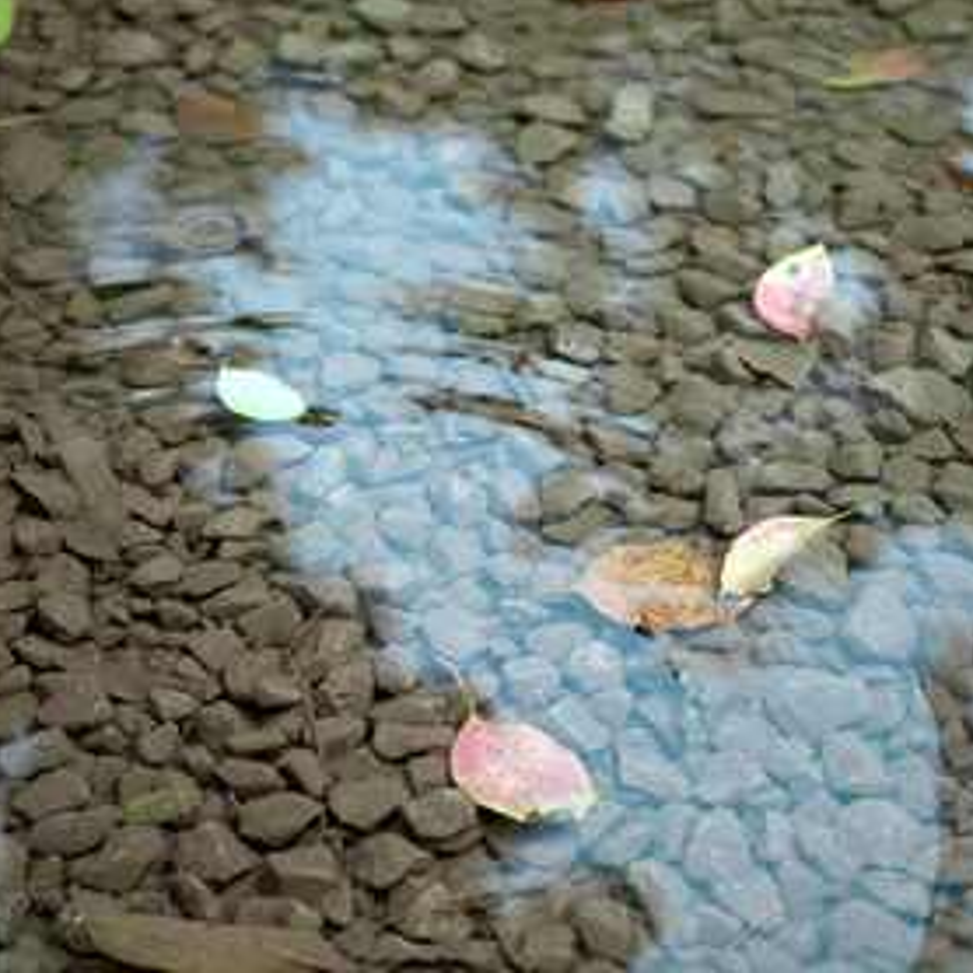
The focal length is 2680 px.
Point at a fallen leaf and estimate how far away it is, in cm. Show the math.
Pixel: (519, 771)
Edges: (453, 743), (593, 799)
Apparent span = sqrt((593 - 453)**2 + (799 - 743)**2) = 151 px
Actual span ~ 5.6 cm
Distance = focal length * actual span / apparent span = 2680 * 5.6 / 151 = 99.4 cm
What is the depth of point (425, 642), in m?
1.034
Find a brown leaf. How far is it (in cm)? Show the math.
Pixel: (652, 586)
Edges: (579, 579), (712, 593)
Apparent span = sqrt((712 - 579)**2 + (593 - 579)**2) = 134 px
Actual span ~ 5.2 cm
Distance = focal length * actual span / apparent span = 2680 * 5.2 / 134 = 104.0 cm
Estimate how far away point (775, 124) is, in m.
1.229
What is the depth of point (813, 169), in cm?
120.7
